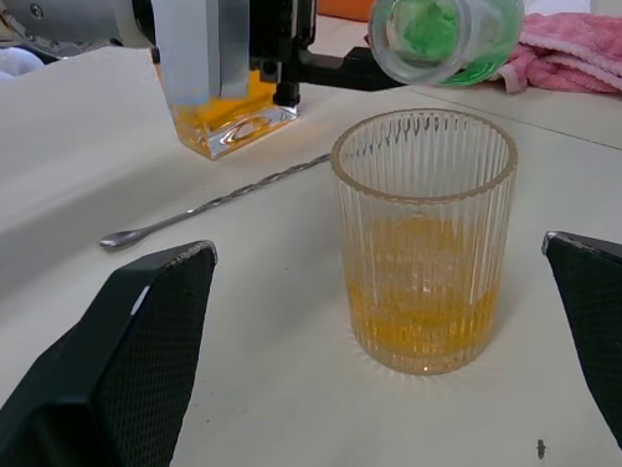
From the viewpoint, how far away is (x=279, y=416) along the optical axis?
204 mm

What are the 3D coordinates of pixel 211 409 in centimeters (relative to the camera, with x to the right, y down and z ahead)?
(-4.2, 7.4, 21.0)

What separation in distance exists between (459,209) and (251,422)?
121 millimetres

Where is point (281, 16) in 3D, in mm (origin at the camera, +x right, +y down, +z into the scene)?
(-12, -89, 198)

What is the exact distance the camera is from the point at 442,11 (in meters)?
0.176

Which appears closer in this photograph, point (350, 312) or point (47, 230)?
point (350, 312)

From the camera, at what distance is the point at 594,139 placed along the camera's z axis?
332mm

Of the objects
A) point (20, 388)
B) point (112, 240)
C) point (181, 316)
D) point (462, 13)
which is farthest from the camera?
point (112, 240)

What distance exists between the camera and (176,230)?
31.1 cm

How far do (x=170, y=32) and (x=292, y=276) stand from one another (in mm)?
137

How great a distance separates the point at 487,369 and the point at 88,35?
8.84 inches

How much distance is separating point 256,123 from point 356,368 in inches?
9.17

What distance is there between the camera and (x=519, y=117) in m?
0.370

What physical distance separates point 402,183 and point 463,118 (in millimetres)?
38

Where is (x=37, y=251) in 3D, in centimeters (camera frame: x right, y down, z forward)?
(-17.0, 1.1, 31.2)

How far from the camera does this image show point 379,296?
7.59 inches

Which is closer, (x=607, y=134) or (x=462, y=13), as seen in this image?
(x=462, y=13)

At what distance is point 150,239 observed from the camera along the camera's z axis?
0.307 metres

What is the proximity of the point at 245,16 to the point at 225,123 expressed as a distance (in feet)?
0.615

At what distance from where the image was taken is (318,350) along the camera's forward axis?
0.228 metres

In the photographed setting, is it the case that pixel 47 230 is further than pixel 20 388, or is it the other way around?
pixel 47 230

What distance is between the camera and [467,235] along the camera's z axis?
0.166 m

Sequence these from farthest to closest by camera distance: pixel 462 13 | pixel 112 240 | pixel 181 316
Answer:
1. pixel 112 240
2. pixel 462 13
3. pixel 181 316
